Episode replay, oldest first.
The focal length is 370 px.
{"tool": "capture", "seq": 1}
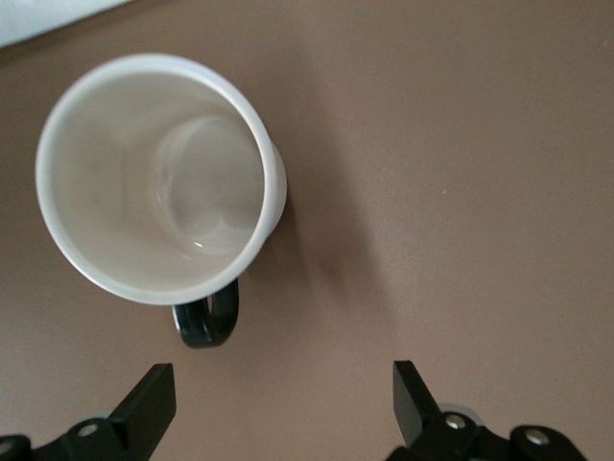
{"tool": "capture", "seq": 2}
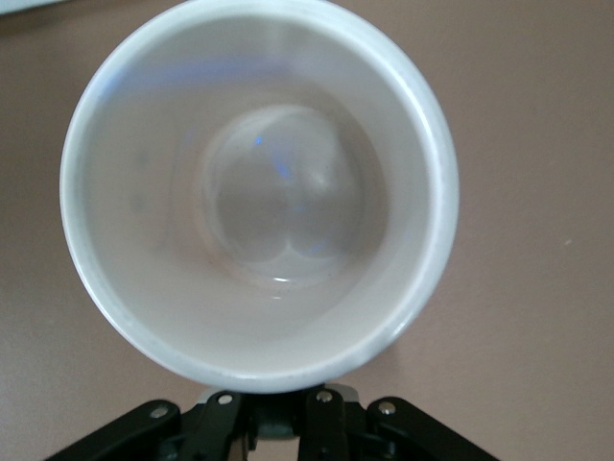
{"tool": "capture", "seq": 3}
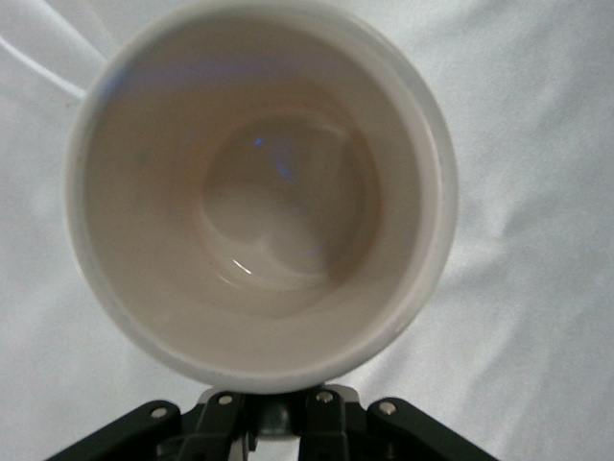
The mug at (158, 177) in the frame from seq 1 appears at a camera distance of nine inches.
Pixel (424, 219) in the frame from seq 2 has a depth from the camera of four inches.
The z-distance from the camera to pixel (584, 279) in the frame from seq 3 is eight inches.
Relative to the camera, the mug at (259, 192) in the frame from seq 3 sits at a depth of seven inches.
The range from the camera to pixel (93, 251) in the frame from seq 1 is six inches.
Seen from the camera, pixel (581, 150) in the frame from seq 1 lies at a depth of nine inches.
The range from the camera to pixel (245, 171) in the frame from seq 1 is nine inches.
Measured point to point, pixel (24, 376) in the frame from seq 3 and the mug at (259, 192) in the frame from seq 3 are six inches apart.
